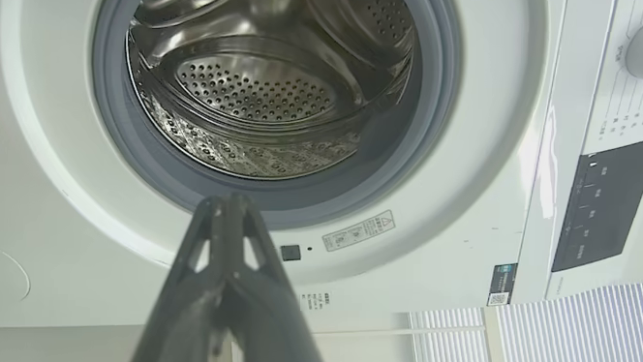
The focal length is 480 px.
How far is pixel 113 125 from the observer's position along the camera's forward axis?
1.536 feet

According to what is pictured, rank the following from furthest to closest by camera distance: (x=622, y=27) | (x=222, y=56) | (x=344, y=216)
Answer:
(x=222, y=56) > (x=344, y=216) > (x=622, y=27)

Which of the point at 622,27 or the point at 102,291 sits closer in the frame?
the point at 622,27

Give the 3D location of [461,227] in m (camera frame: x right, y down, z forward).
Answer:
(0.147, 0.051, 0.543)

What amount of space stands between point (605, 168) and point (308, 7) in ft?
1.61

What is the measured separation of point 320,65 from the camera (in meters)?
0.85

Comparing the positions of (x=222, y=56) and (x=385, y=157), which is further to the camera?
(x=222, y=56)

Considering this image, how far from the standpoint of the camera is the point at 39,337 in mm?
770

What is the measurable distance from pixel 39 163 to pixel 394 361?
1.60 m

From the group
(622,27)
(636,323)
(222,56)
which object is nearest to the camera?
(622,27)

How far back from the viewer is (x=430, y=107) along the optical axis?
0.48 m

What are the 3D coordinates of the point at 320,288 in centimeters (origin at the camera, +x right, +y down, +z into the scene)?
(-0.3, 13.1, 58.3)

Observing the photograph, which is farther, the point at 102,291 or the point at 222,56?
the point at 222,56

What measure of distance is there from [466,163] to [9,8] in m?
0.46

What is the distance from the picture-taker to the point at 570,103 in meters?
0.47

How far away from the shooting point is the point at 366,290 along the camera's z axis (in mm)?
588

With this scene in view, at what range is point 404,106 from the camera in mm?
490

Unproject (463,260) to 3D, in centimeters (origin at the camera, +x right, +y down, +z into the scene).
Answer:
(15.7, 9.1, 57.2)

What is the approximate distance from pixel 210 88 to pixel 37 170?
0.42 meters

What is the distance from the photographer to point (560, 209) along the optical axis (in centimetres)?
54.6

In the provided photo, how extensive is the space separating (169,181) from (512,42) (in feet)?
1.19

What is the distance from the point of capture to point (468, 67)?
0.46m

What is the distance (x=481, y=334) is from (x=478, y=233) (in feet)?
4.53
